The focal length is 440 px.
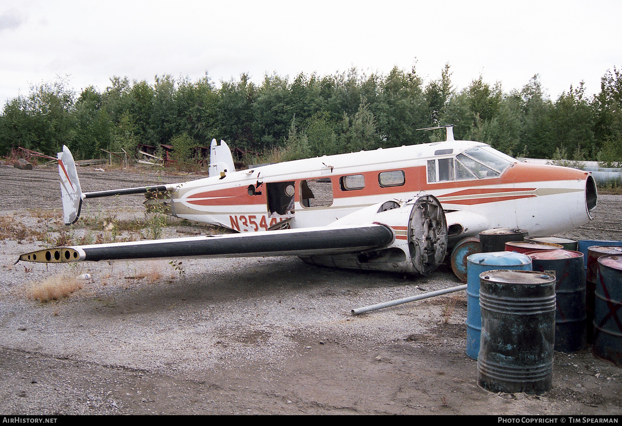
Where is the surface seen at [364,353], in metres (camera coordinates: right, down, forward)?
(0.63, 1.65, 5.19)

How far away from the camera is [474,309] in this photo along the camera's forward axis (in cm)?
479

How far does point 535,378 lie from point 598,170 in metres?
25.8

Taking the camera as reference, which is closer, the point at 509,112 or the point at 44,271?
the point at 44,271

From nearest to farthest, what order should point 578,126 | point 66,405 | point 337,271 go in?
point 66,405, point 337,271, point 578,126

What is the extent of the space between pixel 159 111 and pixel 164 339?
39918 millimetres

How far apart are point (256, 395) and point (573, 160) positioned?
3398 centimetres

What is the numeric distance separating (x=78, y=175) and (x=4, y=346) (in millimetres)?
26809

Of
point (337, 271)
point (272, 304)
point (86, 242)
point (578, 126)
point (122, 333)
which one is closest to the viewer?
point (122, 333)

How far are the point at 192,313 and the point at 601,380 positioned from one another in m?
5.34

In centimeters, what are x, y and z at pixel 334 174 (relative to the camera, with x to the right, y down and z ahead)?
(53, -87, 986)

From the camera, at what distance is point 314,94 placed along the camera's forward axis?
121ft

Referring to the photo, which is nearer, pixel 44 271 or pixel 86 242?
pixel 44 271

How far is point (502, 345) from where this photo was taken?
4.05 metres

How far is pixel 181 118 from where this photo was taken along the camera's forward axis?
41375 millimetres

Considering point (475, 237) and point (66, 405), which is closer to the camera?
point (66, 405)

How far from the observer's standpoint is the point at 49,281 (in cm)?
806

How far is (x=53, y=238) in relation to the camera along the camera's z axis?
12.3 meters

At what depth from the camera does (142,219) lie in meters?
15.8

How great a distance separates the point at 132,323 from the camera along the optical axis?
6.39 meters

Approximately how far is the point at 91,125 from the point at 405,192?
40184mm

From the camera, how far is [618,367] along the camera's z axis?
14.8 ft

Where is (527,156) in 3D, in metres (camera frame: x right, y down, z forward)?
(18.56, -4.86, 37.75)
